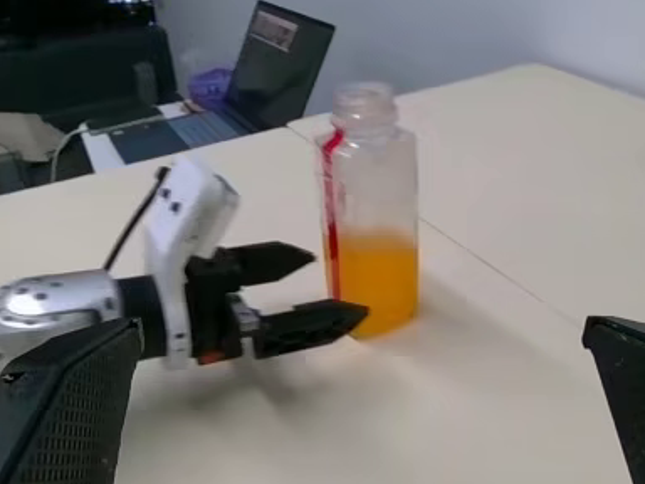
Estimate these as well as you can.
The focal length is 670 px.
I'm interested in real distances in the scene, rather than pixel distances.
Query: Distance between pixel (299,373) and pixel (202,355) please
Tell me briefly.
Result: Around 0.068 m, point to point.
Query: Which is the far one, pixel (123,298) or pixel (434,325)? Answer in a sentence.
Result: Pixel (434,325) is further away.
Query: Along the viewing direction, how far away is pixel (296,125)? Answer in a sentence.
Result: Its depth is about 0.740 m.
Query: How far back from the lens is pixel (299,373)? Answer in a sentence.
Result: I'd say 0.396 m.
